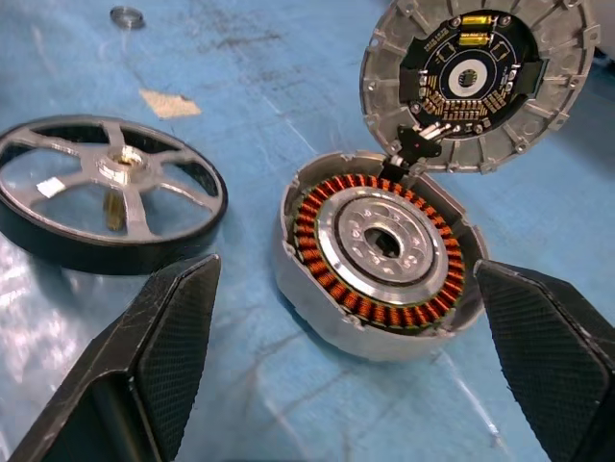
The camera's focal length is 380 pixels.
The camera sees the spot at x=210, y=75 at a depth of 24.3 centimetres.
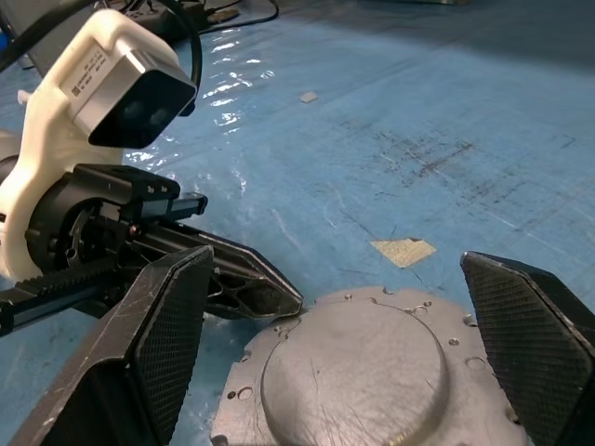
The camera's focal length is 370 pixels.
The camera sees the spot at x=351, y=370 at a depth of 10.7 centimetres.
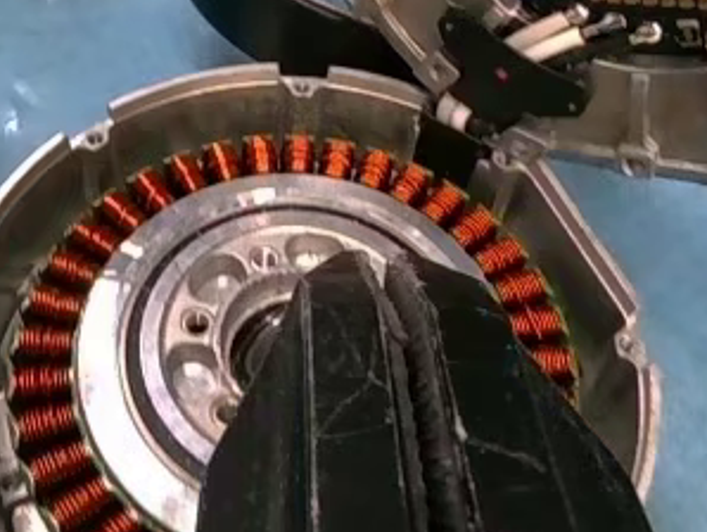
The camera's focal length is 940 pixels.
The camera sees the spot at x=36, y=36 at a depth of 19.5 centimetres.
